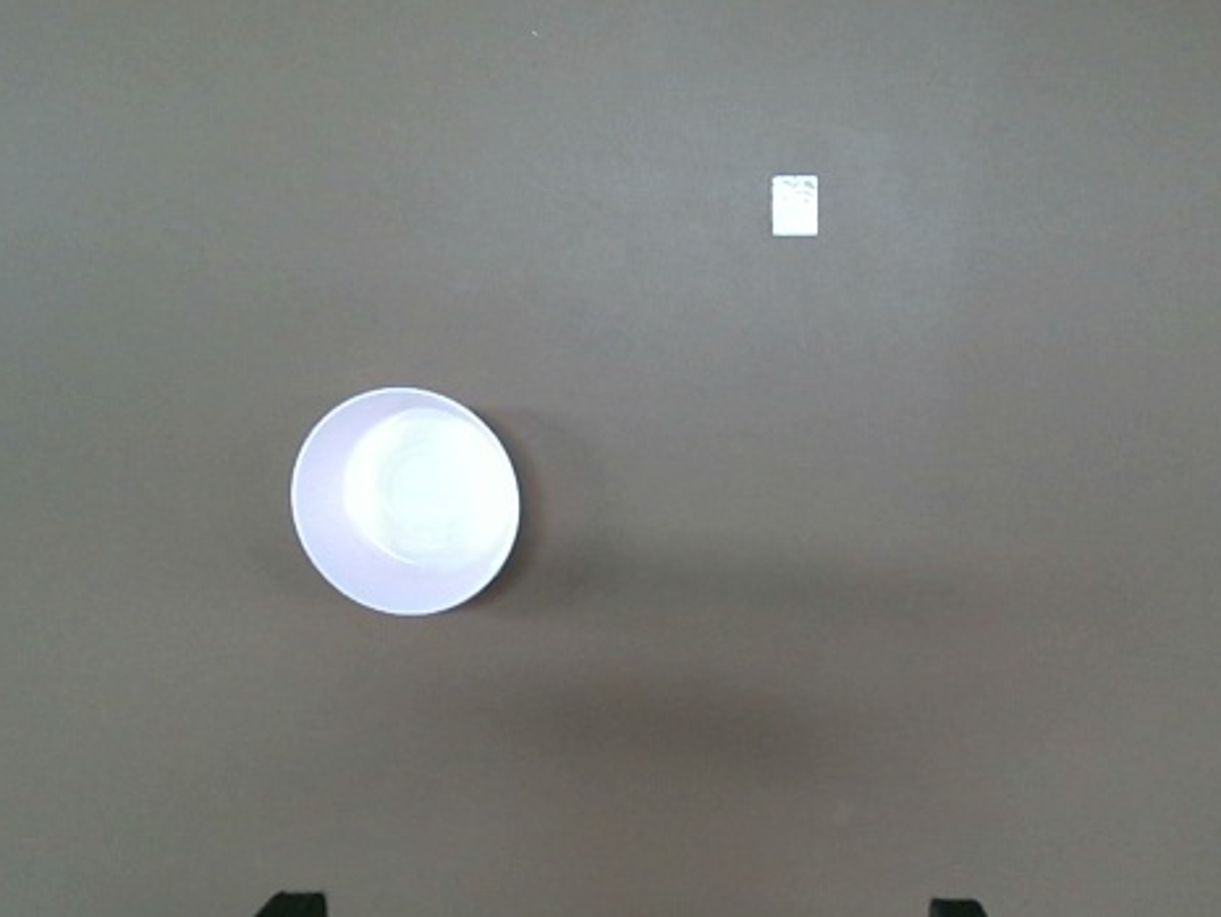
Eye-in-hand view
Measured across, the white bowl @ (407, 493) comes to 118 mm.
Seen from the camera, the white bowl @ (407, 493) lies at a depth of 570 mm.
